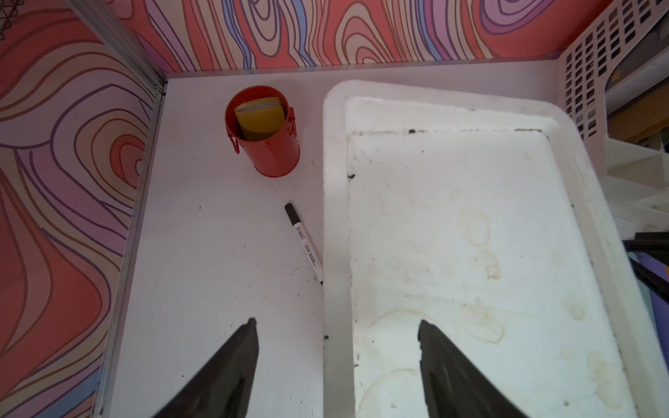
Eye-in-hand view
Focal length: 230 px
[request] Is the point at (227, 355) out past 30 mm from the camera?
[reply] yes
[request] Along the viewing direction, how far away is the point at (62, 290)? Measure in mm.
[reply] 342
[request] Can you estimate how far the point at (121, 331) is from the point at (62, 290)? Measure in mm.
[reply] 96
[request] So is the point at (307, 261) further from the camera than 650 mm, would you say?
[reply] no
